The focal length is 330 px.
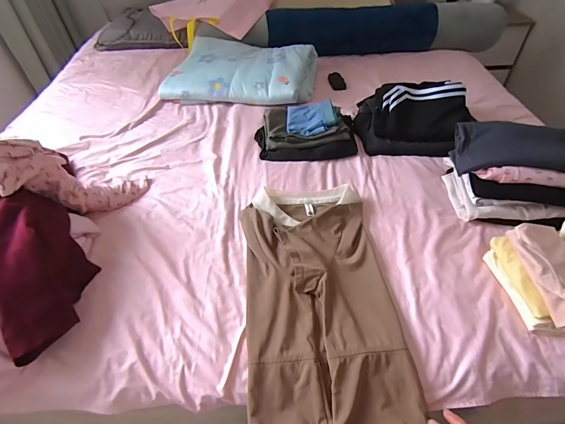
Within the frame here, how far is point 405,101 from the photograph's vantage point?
954 millimetres

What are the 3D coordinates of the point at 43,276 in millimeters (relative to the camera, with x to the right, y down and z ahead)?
(-422, 114, 586)

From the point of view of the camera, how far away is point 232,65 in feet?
4.03

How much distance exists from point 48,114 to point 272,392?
3.970 feet

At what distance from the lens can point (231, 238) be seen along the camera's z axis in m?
0.75

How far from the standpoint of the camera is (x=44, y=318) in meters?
0.56

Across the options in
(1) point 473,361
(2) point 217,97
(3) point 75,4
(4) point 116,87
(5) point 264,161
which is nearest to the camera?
(1) point 473,361

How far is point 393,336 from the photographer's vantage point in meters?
0.57

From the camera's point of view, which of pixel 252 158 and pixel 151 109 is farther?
pixel 151 109

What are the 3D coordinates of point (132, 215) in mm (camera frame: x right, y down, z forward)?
(-367, 9, 813)

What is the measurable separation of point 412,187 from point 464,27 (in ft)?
3.50

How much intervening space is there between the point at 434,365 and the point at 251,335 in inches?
12.25

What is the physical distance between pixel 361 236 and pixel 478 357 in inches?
11.90

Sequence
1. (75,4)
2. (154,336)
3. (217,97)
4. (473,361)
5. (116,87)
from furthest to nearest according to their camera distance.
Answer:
(75,4), (116,87), (217,97), (154,336), (473,361)

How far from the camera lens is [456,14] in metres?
1.43

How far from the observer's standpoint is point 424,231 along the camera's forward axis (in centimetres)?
74.5

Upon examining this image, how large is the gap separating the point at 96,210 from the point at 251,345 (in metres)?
0.53

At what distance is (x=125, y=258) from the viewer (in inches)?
28.51

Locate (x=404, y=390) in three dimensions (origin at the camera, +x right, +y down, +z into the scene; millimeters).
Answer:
(193, 282, 526)

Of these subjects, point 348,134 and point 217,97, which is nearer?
point 348,134

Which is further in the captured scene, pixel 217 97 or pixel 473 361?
pixel 217 97

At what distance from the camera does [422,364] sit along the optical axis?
0.55 metres

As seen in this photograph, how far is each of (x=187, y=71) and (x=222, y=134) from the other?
1.295 feet
